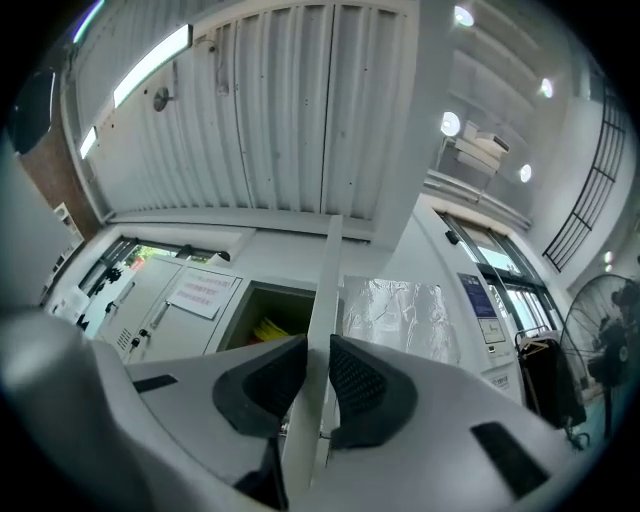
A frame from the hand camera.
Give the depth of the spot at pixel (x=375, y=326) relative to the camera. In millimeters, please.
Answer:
about 438 millimeters
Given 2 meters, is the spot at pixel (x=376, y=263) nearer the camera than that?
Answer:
yes
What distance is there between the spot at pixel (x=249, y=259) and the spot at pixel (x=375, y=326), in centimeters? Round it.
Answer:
about 106 centimeters
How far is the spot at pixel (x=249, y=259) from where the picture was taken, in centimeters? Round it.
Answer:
about 116 centimeters
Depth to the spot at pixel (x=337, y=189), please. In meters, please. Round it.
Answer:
about 1.25 meters
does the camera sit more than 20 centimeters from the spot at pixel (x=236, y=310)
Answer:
yes
